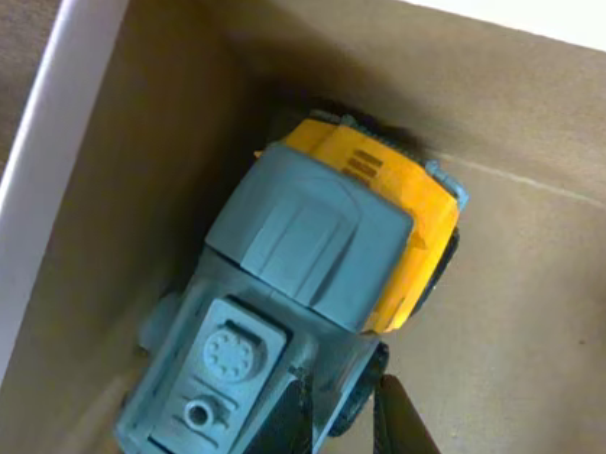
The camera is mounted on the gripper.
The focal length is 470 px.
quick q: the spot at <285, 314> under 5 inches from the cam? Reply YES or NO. YES
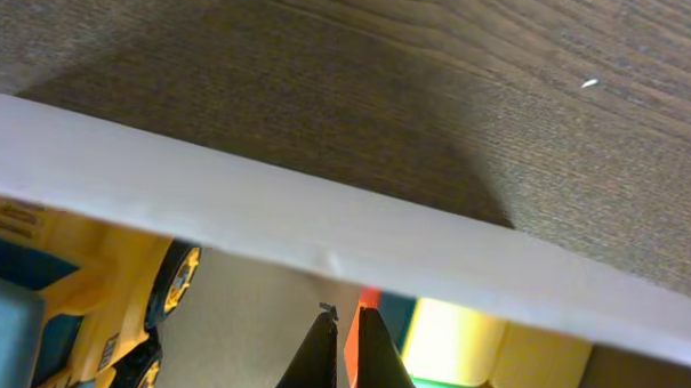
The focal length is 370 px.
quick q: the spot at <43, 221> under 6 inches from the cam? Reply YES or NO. YES
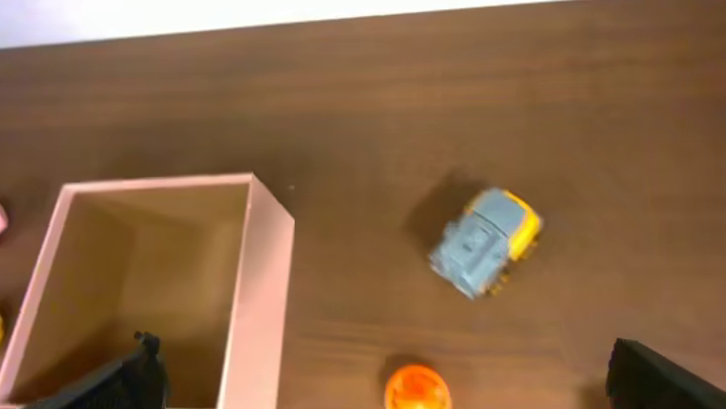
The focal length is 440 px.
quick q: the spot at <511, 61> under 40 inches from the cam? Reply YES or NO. YES
